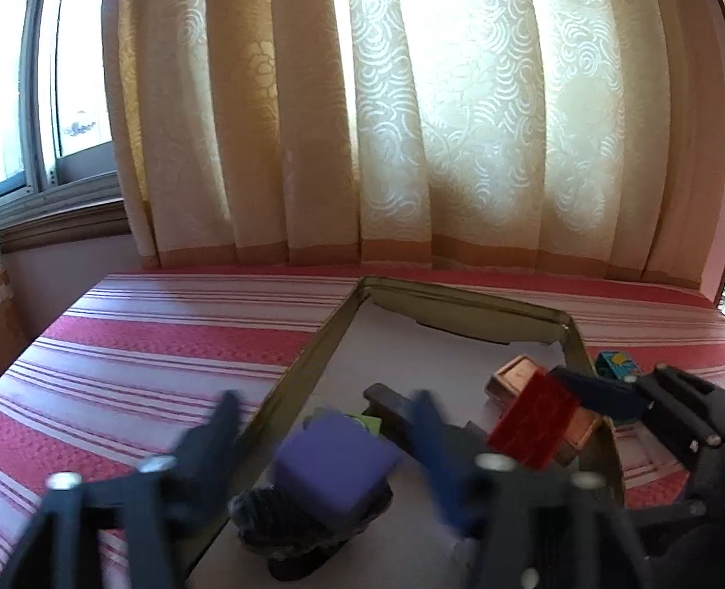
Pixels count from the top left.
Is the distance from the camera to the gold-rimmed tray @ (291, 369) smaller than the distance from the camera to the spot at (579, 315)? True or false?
true
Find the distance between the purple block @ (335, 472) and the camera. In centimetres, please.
It's 9.1 centimetres away.
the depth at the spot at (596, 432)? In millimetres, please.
Its depth is about 160 millimetres.
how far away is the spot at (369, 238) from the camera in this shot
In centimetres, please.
It's roughly 41.9 centimetres from the lens.
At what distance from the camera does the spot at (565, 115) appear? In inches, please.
13.7 inches or so.
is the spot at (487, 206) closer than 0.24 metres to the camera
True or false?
false
